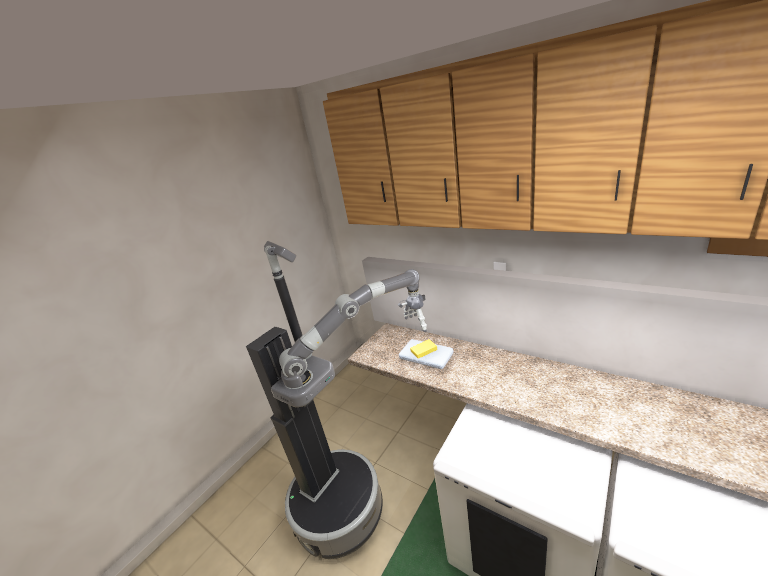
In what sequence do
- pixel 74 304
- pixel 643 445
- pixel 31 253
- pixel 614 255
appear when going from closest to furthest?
1. pixel 643 445
2. pixel 31 253
3. pixel 74 304
4. pixel 614 255

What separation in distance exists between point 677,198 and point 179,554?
3455 mm

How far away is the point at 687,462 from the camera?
1.366 meters

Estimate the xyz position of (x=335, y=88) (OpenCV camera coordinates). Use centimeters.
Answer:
(-37.0, -152.4, 271.6)

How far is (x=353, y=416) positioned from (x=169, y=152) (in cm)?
242.2

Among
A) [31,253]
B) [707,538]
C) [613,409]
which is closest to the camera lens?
[707,538]

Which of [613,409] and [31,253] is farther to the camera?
[31,253]

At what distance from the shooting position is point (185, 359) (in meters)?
2.462

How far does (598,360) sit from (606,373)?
7.9cm

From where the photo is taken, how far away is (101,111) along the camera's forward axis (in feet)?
6.277

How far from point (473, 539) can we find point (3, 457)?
2.359 meters

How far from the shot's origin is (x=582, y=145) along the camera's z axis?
1.670 meters

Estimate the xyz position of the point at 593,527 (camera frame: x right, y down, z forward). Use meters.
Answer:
(0.767, 0.877, 1.302)

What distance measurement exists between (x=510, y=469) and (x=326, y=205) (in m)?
2.609

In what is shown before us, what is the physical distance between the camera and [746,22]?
4.073ft

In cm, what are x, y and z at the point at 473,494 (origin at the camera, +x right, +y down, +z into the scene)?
(39.5, 91.1, 156.8)

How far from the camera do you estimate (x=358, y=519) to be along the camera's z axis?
2.065 m

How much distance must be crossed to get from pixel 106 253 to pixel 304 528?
1942 mm

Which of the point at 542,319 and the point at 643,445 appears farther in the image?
the point at 542,319

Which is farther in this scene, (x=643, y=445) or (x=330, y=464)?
(x=330, y=464)

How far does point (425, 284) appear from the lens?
2.242 metres

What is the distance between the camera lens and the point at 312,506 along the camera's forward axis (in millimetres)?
2177

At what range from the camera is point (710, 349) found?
152.8 cm
